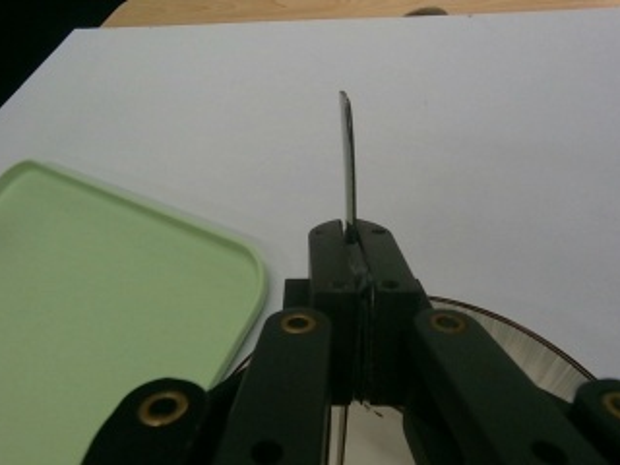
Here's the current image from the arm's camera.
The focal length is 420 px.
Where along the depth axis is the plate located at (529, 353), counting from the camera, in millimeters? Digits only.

150

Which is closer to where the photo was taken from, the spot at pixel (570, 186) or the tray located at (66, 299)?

spot at pixel (570, 186)

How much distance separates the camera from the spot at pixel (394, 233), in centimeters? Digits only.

23.9

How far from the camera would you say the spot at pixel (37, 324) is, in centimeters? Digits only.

31.3

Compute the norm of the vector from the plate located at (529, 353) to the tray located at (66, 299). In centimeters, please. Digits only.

30.9

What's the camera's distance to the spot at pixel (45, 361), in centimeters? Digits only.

29.1

